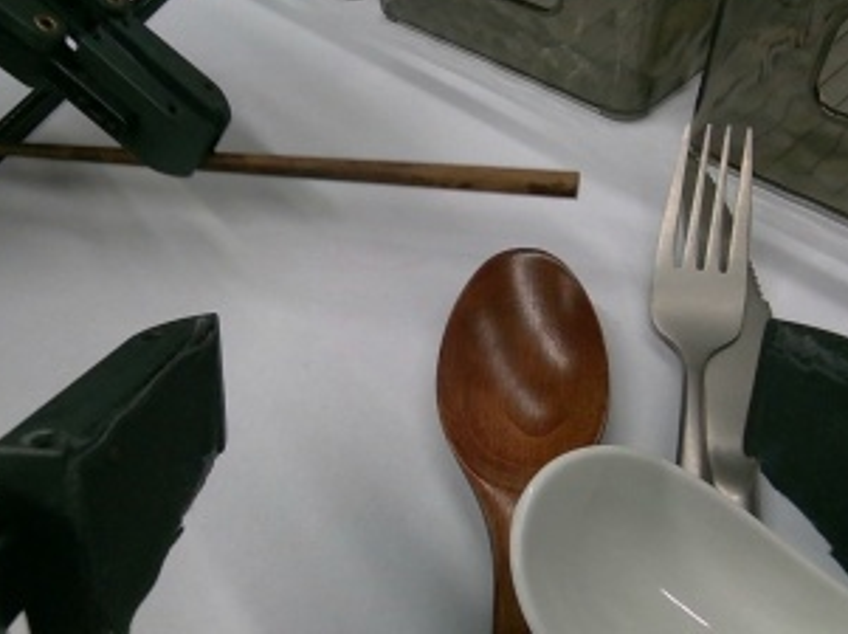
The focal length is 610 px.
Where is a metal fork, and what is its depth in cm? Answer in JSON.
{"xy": [697, 288], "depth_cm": 16.2}
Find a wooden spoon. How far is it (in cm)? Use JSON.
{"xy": [525, 364], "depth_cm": 14.5}
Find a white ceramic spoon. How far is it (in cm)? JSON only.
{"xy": [640, 556], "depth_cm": 10.8}
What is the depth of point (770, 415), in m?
0.081
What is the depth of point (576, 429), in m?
0.137
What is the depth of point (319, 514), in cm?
14.2
